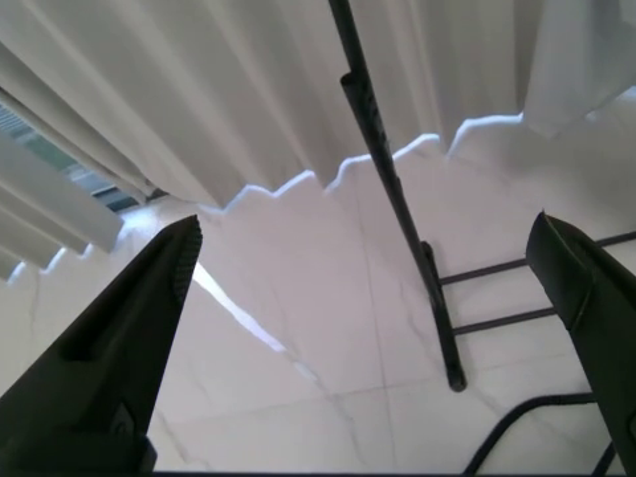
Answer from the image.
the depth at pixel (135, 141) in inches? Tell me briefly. The z-distance from the camera to pixel (135, 141) is 53.7in.
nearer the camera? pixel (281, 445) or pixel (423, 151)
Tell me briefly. In the depth comparison of pixel (281, 445) and pixel (423, 151), the closer one is pixel (281, 445).
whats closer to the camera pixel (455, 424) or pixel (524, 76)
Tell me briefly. Pixel (455, 424) and pixel (524, 76) differ in depth, and the closer of them is pixel (455, 424).
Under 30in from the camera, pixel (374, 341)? no
